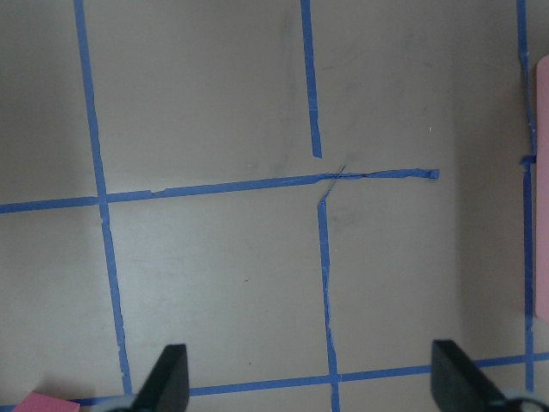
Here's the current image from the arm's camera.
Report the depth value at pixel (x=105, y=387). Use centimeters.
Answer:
47.4cm
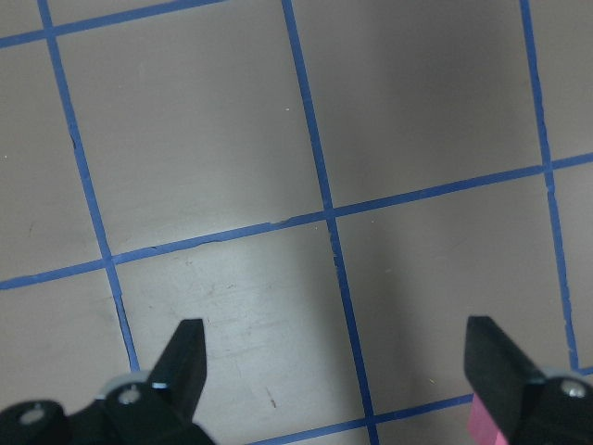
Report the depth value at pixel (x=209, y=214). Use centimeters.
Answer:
45.6cm
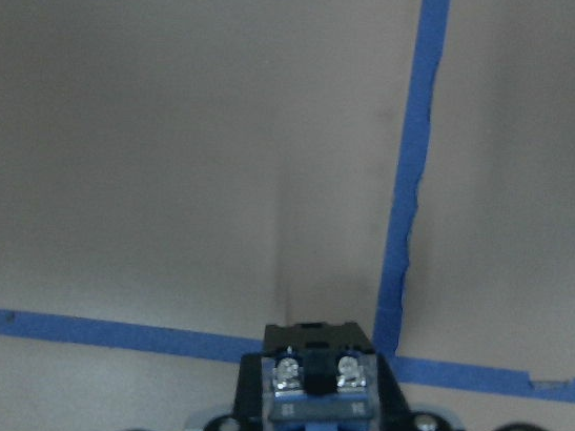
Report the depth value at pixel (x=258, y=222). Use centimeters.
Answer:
17.9cm
